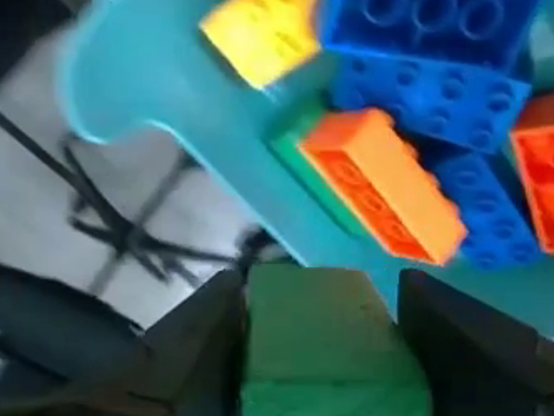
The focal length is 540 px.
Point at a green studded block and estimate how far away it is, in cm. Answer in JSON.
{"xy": [319, 381], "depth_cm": 7.7}
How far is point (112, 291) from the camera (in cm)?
200.9
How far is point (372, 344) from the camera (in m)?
0.09
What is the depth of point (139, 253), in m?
1.74
